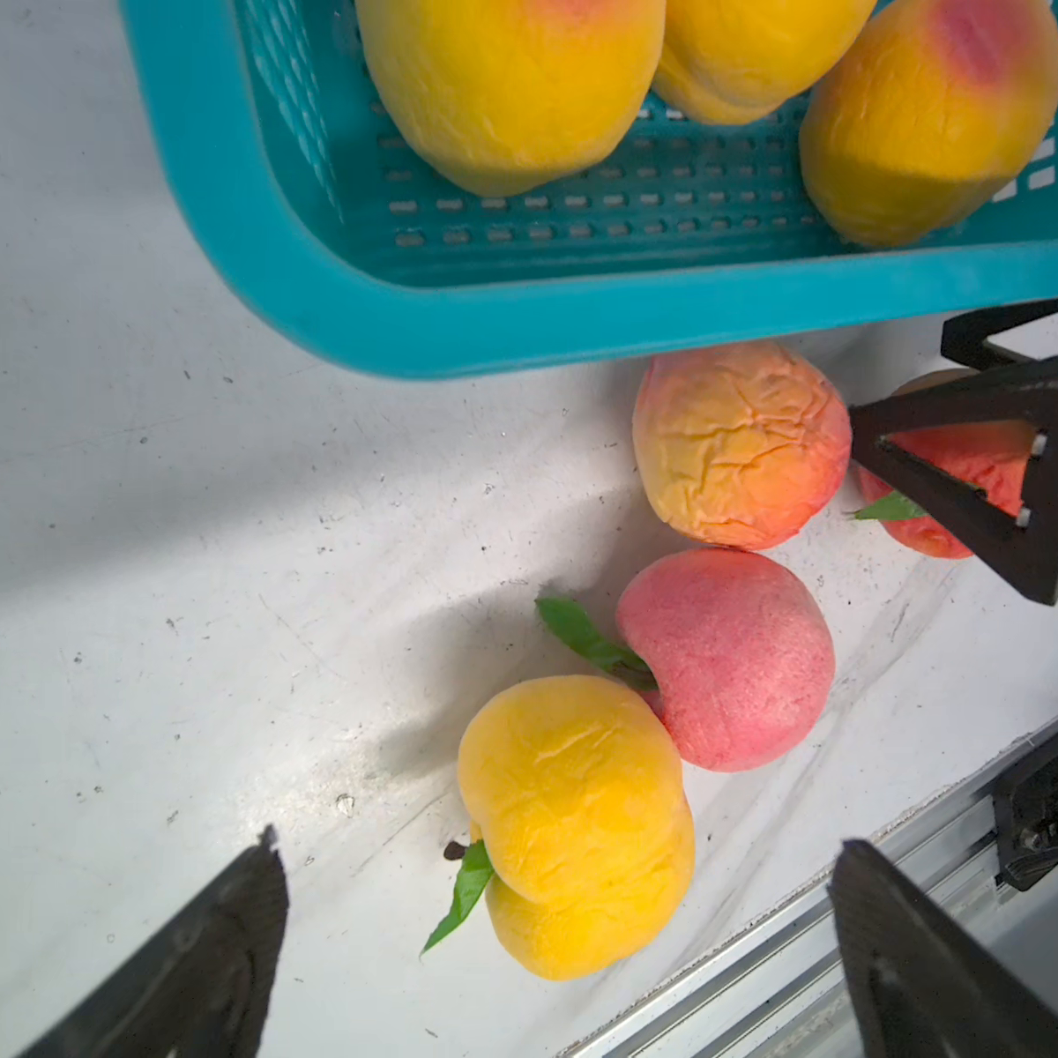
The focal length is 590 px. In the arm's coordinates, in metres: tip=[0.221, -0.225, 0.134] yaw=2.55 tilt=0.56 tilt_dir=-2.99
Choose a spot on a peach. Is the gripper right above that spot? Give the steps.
Peach: at (720, 619)
Spot straight below the gripper: (394, 654)
Error right in the image ≈ 0.087 m
Error up in the image ≈ 0.016 m
Image right, in the arm's axes = (cos(yaw), sin(yaw)) = (cos(2.55), sin(2.55)) = (-0.830, 0.558)
Image up, in the arm's axes = (-sin(yaw), cos(yaw)) = (-0.558, -0.830)
Move = error right × image right + error up × image up = 0.087 × (-0.830, 0.558) + 0.016 × (-0.558, -0.830) = (-0.081, 0.035) m
New position = tip + move = (0.221, -0.225) + (-0.081, 0.035) = (0.140, -0.190) m
Distance to move = √((-0.081)² + 0.035²) = 0.088 m
Lined up (within 0.02 m)? 0.088 ≥ 0.02, so no
